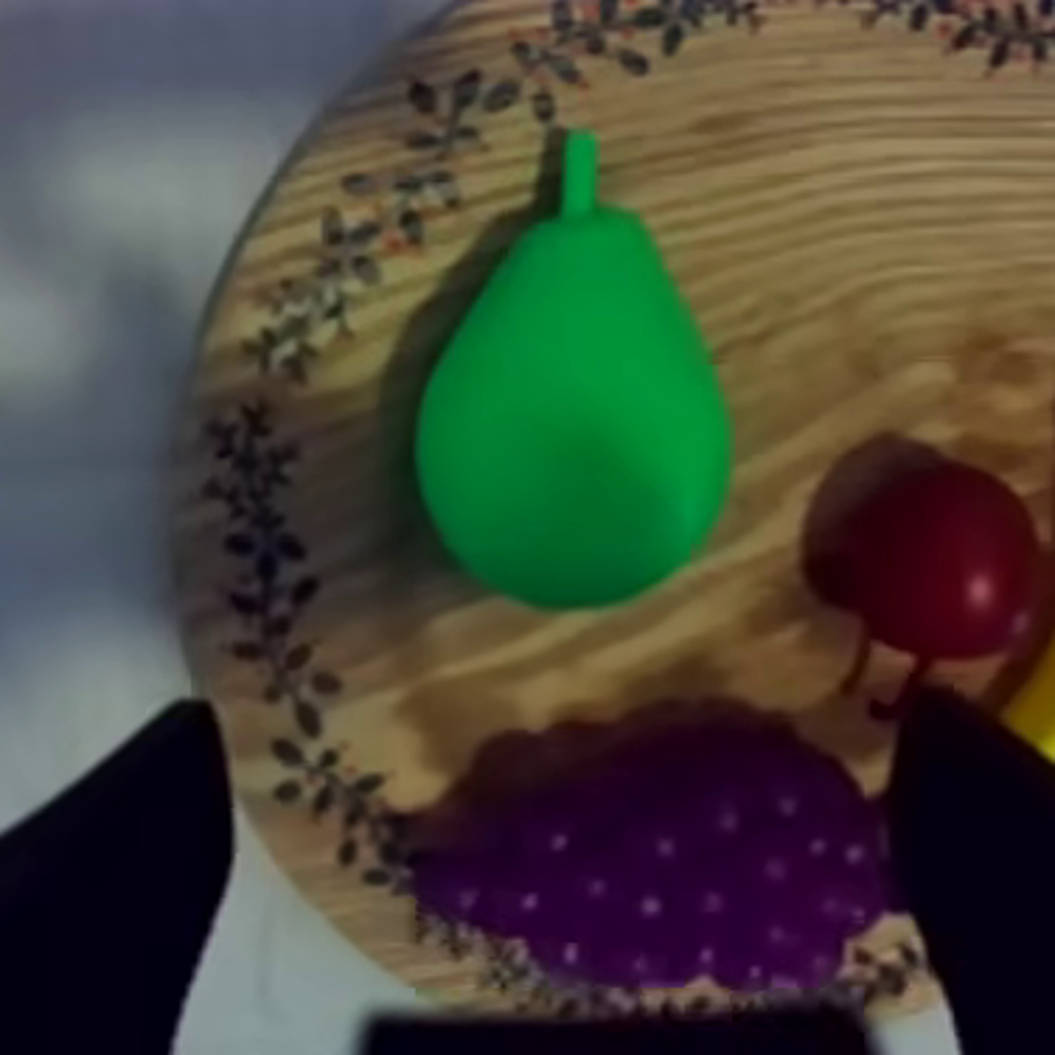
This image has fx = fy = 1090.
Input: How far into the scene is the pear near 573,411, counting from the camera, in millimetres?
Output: 226 mm
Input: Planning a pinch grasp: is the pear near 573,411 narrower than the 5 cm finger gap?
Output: nope
